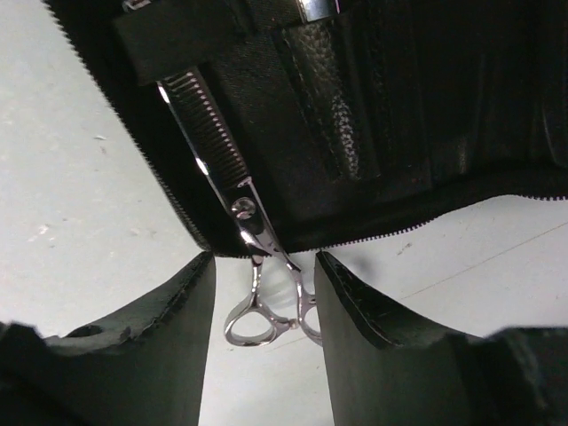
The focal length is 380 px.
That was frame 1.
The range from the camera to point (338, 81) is 11 cm.
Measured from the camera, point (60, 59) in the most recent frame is 11 cm away.
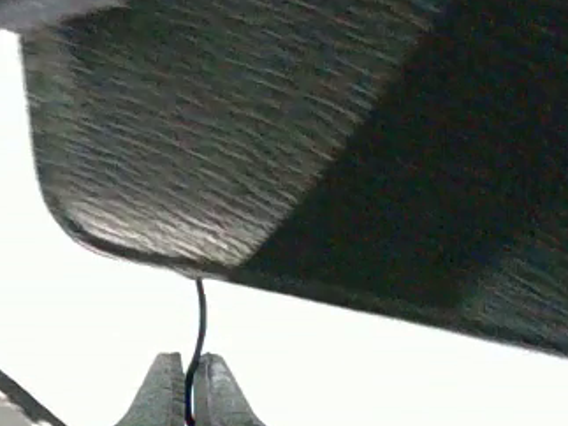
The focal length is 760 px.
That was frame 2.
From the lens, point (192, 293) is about 17 cm away.
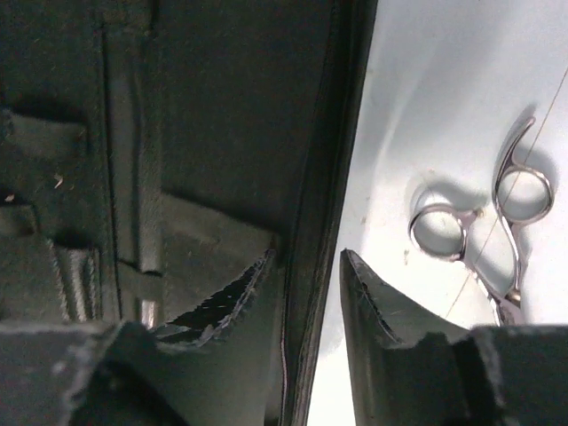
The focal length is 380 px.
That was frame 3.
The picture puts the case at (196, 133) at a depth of 17 cm.
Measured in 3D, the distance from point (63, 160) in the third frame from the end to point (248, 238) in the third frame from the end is 7 cm.
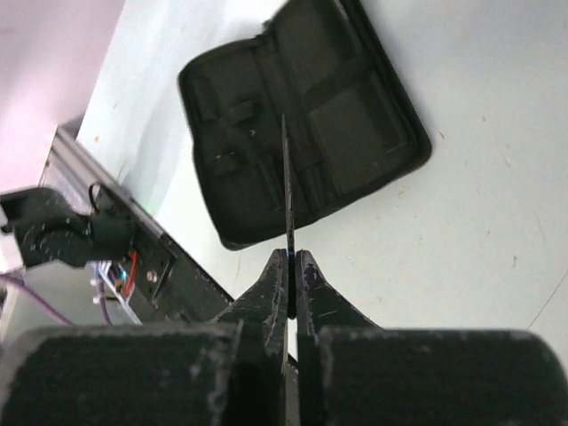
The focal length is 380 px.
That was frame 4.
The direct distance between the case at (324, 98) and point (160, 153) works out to 26 cm.
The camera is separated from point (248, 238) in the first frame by 14 cm.
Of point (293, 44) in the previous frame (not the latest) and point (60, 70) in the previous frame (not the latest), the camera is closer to point (293, 44) in the previous frame (not the latest).
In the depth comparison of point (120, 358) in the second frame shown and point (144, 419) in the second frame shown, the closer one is point (144, 419) in the second frame shown.
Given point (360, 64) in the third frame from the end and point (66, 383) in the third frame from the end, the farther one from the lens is point (66, 383) in the third frame from the end.
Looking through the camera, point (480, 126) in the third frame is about 15 cm away.
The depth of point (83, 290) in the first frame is 17 cm.
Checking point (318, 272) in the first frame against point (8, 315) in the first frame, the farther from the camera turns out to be point (8, 315) in the first frame.
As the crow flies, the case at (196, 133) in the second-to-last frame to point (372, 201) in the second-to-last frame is 8 cm.
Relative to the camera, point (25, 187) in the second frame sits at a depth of 18 cm.
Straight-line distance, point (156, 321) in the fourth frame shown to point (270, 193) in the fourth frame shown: 24 cm.
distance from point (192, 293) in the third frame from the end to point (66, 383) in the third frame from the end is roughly 6 cm
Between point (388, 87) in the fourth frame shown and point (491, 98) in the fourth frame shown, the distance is 8 cm.
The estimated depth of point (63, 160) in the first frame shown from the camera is 13 cm.
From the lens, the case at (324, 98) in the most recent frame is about 36 cm away.
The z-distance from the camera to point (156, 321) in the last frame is 49 cm.
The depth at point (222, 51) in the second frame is 12 cm.
